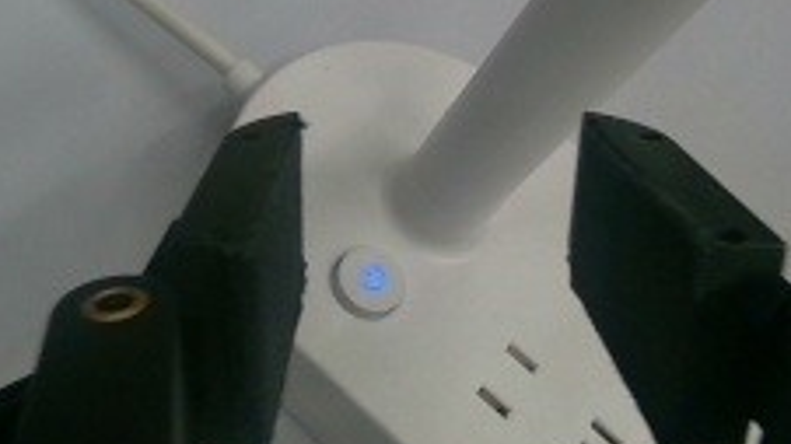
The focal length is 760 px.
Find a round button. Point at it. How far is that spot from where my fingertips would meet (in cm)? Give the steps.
Where the fingertips would meet: pixel (435, 176), depth ≈ 11.4 cm
Round button: pixel (369, 281), depth ≈ 16.0 cm
Forward = object depth - fingertip depth = 16.0 - 11.4 = 4.6 cm
Right of the fingertips ≈ -1.0 cm
Down from the fingertips ≈ 2.5 cm
Distance = √(forward² + right² + down²) = √(4.6² + (-1.0)² + 2.5²) = 5.3 cm
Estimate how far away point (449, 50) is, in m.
0.255
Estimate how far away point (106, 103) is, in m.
0.198
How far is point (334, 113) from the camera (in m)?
0.183
